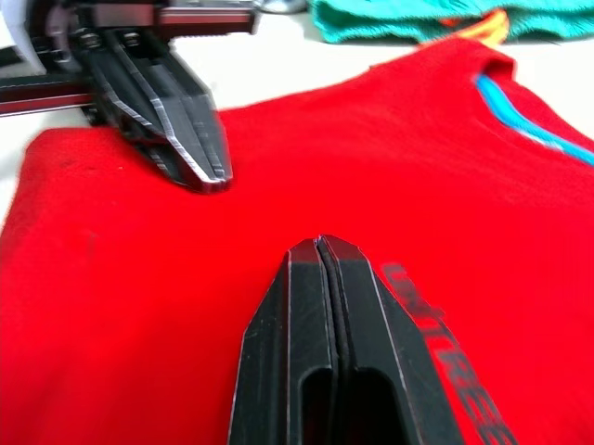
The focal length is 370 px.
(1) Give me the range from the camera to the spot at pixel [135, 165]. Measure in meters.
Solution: 0.128
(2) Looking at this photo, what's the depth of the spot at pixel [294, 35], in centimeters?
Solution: 28.1
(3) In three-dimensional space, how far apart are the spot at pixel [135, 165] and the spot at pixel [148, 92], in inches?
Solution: 1.0
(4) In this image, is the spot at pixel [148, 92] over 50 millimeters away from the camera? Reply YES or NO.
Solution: YES
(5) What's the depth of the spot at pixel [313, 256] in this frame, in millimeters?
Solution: 78
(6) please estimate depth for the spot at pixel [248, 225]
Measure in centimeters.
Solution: 11.1
